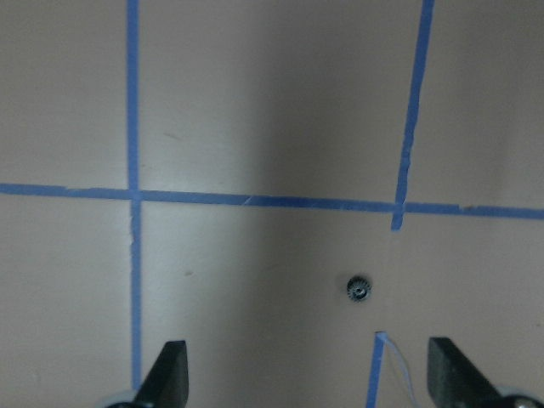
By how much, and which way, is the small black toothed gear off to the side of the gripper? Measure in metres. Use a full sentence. Laterally, the small black toothed gear lies away from the gripper tips by 0.064 meters to the right.
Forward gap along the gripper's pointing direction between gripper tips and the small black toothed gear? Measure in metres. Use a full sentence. The axial distance from the jaws to the small black toothed gear is 0.196 meters.
